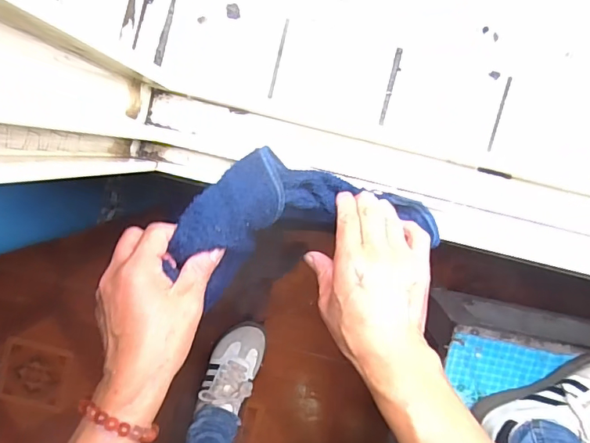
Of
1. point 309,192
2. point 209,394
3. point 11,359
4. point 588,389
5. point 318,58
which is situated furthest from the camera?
point 11,359

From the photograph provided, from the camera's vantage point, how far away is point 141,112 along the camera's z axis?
403 mm

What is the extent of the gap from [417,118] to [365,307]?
199 millimetres

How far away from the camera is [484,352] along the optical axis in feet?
2.147

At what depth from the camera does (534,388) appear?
0.638 metres

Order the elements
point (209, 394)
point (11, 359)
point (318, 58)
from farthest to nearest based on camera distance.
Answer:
1. point (11, 359)
2. point (209, 394)
3. point (318, 58)

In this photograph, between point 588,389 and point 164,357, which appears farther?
point 588,389

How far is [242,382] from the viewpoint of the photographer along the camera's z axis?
85.8cm

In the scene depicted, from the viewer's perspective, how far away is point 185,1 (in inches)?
16.81

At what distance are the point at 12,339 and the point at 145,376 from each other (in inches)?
52.04

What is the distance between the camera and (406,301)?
33.8 centimetres

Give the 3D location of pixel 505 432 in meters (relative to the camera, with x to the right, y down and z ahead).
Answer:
(0.265, 0.266, 0.604)

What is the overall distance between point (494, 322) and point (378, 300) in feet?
2.105

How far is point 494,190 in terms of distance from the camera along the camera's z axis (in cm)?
41.7

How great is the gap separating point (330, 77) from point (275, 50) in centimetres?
5.5

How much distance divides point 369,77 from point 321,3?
334 millimetres

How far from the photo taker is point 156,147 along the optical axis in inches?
16.86

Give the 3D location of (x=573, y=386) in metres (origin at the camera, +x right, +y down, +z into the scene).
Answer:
(0.353, 0.208, 0.606)

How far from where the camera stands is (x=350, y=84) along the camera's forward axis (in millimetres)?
439

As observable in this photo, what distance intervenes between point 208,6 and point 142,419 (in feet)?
1.121

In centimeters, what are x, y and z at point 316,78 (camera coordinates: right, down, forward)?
(2.0, -13.0, 43.7)

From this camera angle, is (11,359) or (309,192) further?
(11,359)

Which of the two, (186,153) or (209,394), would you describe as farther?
(209,394)
